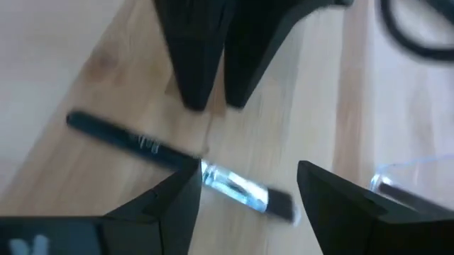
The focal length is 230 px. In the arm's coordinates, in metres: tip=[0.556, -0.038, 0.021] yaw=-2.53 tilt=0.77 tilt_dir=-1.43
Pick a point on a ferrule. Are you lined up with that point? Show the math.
Ferrule: at (237, 185)
Going straight down, the gripper lands at: (227, 173)
Error right in the picture ≈ 0.006 m
Error up in the picture ≈ -0.007 m
Picture right, in the arm's axes = (cos(yaw), sin(yaw)) = (cos(-2.53), sin(-2.53)) = (-0.819, -0.574)
Picture up, in the arm's axes = (-sin(yaw), cos(yaw)) = (0.574, -0.819)
Move = error right · picture right + error up · picture up = 0.006 · (-0.819, -0.574) + (-0.007) · (0.574, -0.819) = (-0.009, 0.002) m
Goal = tip + move = (0.556, -0.038) + (-0.009, 0.002) = (0.547, -0.036) m
Distance to move = √((-0.009)² + 0.002²) = 0.009 m
Lined up (within 0.02 m)? 0.009 < 0.02, so yes
